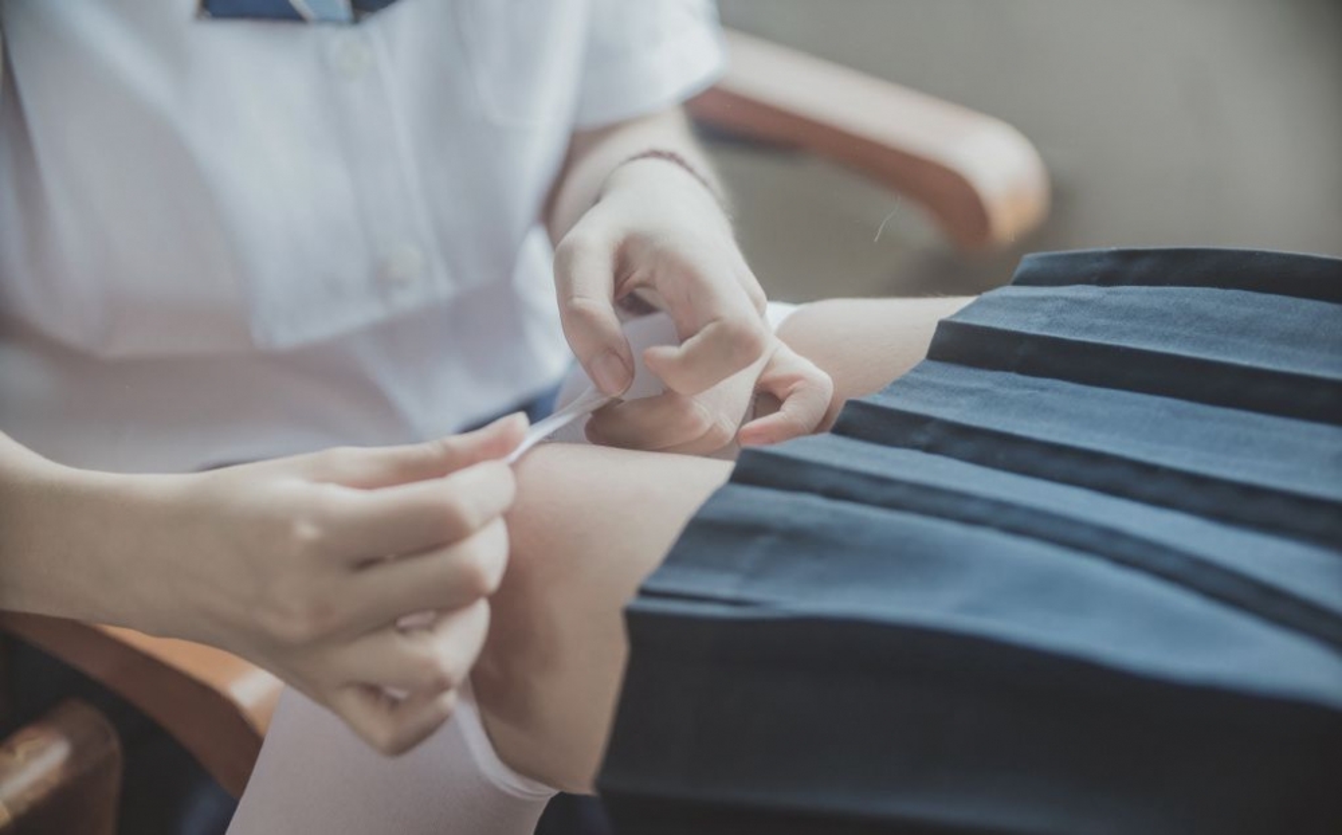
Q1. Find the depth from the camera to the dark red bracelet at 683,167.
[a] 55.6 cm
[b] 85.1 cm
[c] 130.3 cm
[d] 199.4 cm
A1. b

